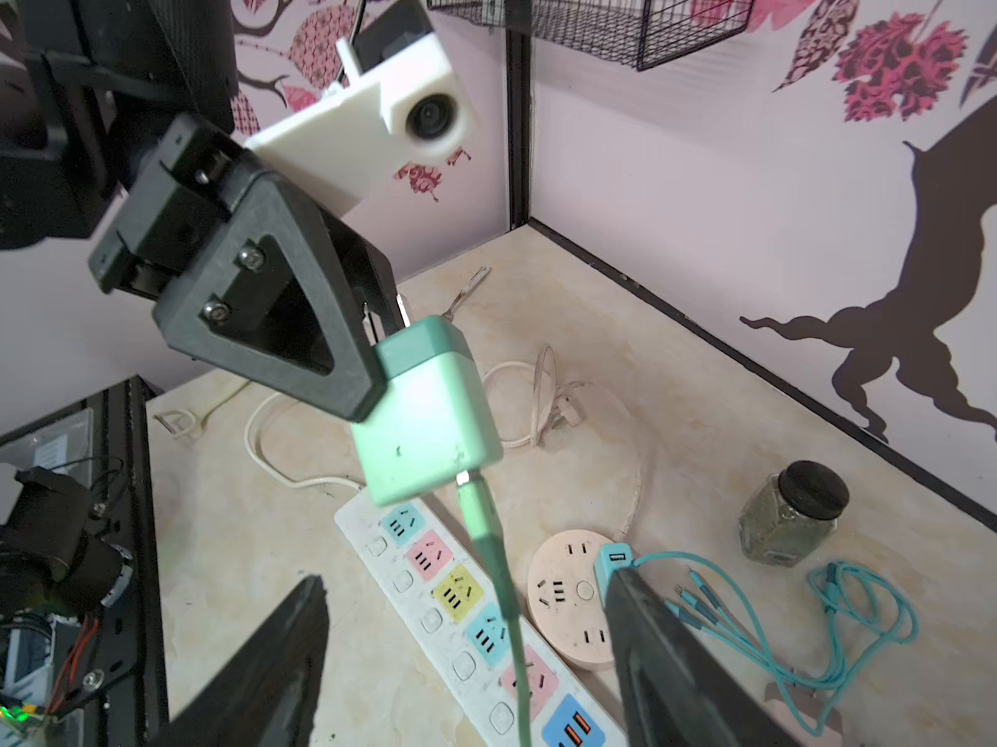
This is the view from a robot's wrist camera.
If a banner gradually covered the image from the bottom up, which of the green plug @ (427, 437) or the white power strip would be hidden first?
A) the green plug B) the white power strip
B
If depth keying removed only the more distant of the green plug and the white power strip, would the white power strip disappear from the picture?
A) no B) yes
B
If two balls were rolled at equal speed straight from the camera, one to the white power strip and one to the green plug, which object would be hit later, the white power strip or the green plug?
A) the white power strip B) the green plug
A
